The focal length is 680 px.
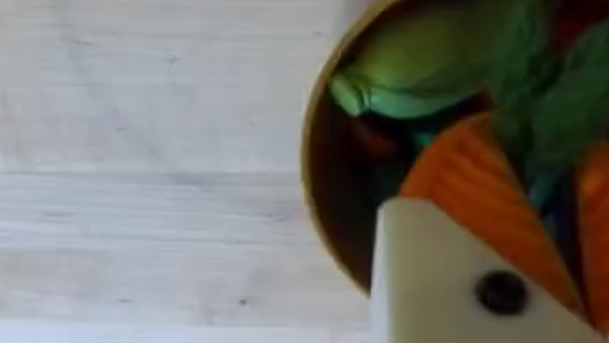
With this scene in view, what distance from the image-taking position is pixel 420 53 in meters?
0.243

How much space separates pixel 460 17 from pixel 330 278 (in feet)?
0.510

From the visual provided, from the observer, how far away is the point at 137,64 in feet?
1.090

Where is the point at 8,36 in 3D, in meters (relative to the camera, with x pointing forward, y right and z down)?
(0.340, -0.143, -0.066)

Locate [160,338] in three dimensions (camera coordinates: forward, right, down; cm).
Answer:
(37.1, -7.6, 8.8)

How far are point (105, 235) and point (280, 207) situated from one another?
94 millimetres

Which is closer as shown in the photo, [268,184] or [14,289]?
[268,184]

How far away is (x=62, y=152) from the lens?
352 millimetres

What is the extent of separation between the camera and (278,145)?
331 mm

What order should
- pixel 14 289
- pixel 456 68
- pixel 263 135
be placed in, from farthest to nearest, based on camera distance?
pixel 14 289
pixel 263 135
pixel 456 68

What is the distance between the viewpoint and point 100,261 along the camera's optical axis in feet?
1.198

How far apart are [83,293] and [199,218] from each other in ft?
0.259

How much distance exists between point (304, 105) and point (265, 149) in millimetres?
29

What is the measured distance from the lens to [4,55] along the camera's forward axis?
13.50 inches

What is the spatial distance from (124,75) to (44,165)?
6.6cm

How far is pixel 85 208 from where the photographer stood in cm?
35.9

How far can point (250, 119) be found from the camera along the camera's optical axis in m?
0.329

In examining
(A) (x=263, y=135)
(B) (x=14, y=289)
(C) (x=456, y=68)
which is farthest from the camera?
(B) (x=14, y=289)

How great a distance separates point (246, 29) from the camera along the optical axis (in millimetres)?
318

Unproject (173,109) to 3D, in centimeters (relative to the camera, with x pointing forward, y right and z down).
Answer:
(33.5, -6.3, -3.0)

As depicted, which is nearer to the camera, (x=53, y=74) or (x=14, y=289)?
(x=53, y=74)

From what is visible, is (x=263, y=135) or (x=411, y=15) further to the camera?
(x=263, y=135)

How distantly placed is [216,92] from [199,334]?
12.9cm
